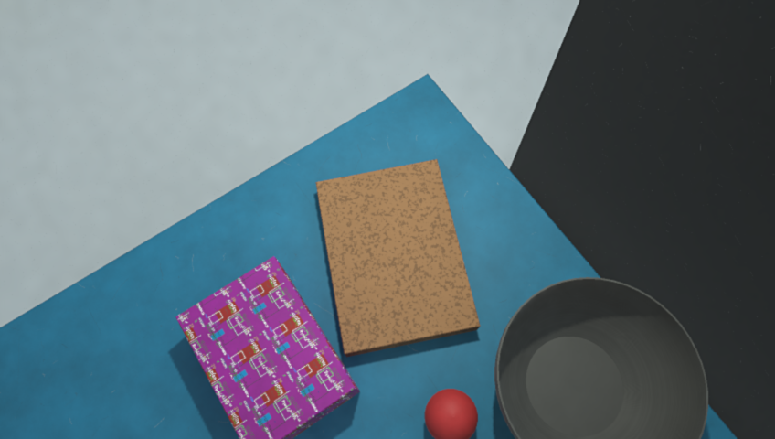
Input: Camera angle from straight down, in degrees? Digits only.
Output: 21
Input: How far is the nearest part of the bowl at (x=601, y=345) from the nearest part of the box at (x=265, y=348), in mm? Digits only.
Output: 141
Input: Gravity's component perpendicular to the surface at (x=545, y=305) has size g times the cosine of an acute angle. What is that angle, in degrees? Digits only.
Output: 63
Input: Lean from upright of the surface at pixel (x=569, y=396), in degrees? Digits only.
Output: 90
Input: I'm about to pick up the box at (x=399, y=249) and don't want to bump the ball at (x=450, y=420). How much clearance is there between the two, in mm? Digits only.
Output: 59
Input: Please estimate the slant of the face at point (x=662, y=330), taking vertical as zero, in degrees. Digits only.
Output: 13
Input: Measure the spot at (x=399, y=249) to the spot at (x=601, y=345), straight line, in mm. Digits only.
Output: 256
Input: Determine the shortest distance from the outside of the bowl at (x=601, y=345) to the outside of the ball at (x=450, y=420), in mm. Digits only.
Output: 28
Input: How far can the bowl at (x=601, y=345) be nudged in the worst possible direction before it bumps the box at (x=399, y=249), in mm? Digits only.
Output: 36
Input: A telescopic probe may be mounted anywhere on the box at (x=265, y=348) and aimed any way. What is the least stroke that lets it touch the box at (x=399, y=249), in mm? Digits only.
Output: 8
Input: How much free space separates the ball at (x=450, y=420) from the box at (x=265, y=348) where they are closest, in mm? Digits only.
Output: 75
